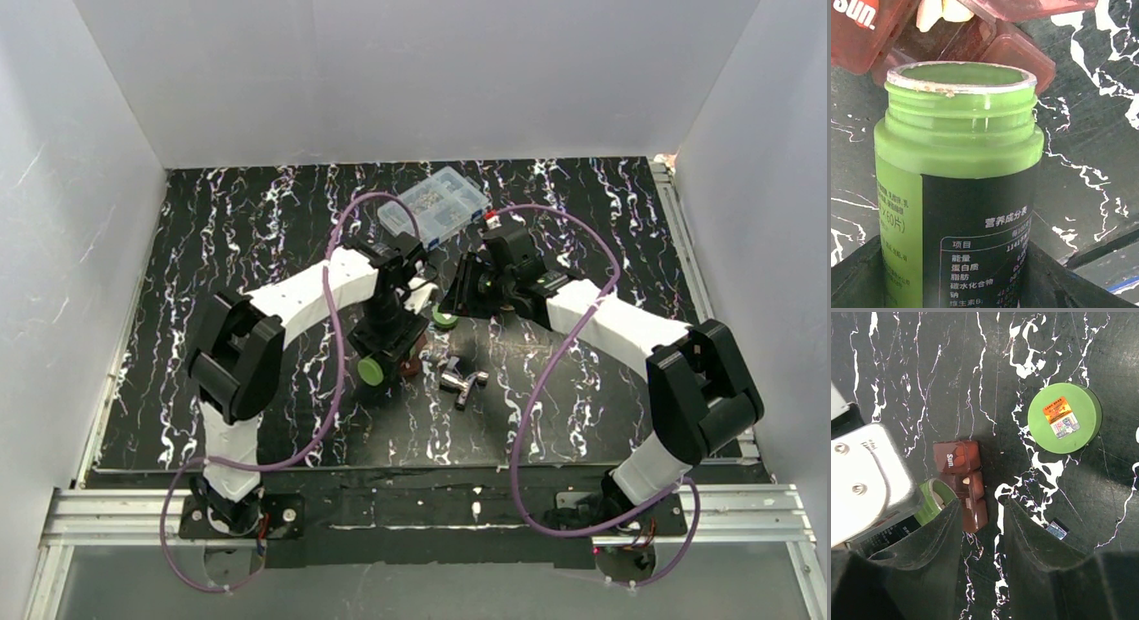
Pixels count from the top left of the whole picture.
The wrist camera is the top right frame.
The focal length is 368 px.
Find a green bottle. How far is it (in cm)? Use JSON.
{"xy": [957, 188], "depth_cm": 9.0}
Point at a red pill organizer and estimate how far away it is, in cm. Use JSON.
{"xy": [851, 27], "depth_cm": 10.7}
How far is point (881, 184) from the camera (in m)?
0.103
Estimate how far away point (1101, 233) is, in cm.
26.4
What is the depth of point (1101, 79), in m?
0.162
